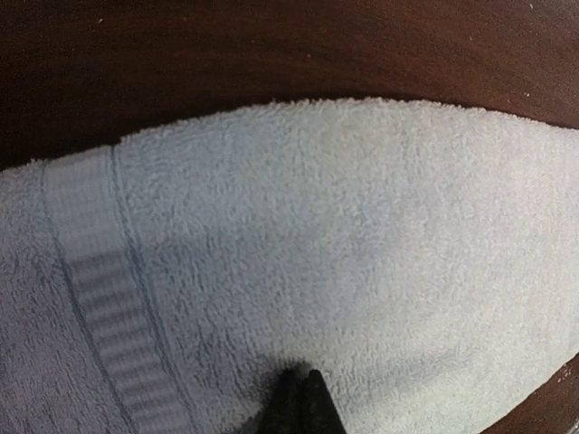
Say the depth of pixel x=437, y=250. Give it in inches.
4.2 inches
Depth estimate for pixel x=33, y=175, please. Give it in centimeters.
6.6 centimeters
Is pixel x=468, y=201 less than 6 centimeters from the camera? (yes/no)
no
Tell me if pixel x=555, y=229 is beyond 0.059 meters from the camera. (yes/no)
yes
